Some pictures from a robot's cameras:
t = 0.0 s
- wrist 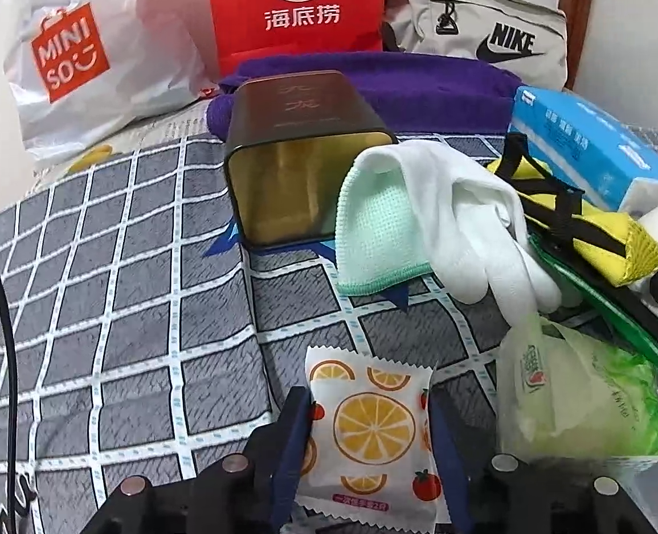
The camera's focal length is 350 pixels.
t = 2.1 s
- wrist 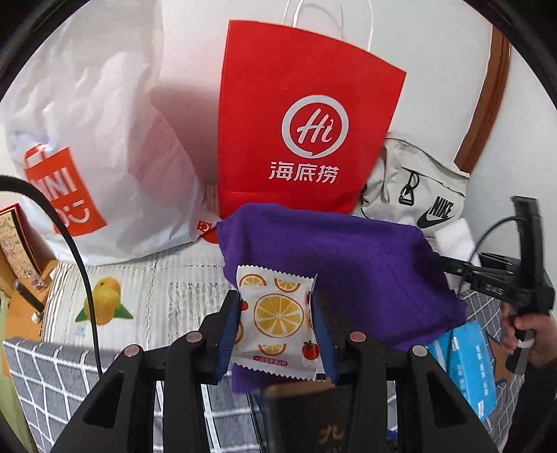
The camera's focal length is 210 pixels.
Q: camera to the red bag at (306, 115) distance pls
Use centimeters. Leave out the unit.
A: 21.1
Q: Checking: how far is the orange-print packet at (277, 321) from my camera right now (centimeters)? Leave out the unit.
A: 11.2
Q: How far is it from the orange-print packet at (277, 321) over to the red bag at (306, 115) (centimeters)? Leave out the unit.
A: 21.5
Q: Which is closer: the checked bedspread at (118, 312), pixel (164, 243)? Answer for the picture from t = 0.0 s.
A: checked bedspread at (118, 312)
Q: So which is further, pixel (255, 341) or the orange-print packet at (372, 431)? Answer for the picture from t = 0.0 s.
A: pixel (255, 341)
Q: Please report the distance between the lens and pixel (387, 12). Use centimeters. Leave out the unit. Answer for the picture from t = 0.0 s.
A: 43.2
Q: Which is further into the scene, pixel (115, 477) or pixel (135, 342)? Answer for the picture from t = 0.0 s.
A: pixel (135, 342)
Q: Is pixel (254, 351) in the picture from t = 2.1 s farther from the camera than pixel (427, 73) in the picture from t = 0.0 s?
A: no
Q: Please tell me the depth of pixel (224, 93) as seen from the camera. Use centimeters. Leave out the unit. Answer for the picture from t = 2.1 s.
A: 17.8
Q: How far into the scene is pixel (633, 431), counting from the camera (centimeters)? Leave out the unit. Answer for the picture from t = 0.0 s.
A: 7.1
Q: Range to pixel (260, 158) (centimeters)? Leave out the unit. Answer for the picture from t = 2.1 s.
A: 24.7
